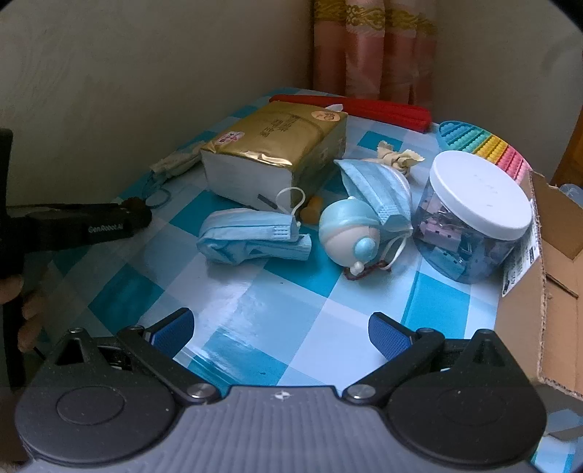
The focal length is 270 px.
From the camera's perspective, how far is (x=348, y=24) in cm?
37.9

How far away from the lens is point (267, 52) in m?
0.404

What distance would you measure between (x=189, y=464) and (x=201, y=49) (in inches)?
16.14

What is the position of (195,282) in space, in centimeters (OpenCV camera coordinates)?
(-6.7, 2.5, 19.7)

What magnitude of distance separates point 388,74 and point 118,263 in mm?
615

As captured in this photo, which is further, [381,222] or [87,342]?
[381,222]

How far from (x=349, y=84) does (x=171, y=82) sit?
367 mm

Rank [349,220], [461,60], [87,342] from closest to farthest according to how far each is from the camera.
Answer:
[87,342] < [349,220] < [461,60]

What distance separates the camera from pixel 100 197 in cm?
25.9

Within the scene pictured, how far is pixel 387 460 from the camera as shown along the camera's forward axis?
0.037 m

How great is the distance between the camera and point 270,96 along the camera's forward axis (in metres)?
0.448

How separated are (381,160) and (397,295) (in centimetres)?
15.3

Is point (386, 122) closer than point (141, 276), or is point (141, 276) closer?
point (141, 276)

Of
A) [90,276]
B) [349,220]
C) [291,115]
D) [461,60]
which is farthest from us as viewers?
[461,60]

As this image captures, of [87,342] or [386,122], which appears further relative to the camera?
[386,122]

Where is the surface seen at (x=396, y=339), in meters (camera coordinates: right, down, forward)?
(0.049, 0.039, 0.107)

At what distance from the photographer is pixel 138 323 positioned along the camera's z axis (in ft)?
0.571

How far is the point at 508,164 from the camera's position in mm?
297

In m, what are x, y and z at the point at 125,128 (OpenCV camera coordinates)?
(-0.183, -0.140, 0.251)

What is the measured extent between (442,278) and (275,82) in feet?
1.549

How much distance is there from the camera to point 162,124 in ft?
0.972

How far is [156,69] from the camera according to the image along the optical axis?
0.245 m

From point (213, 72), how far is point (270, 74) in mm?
160
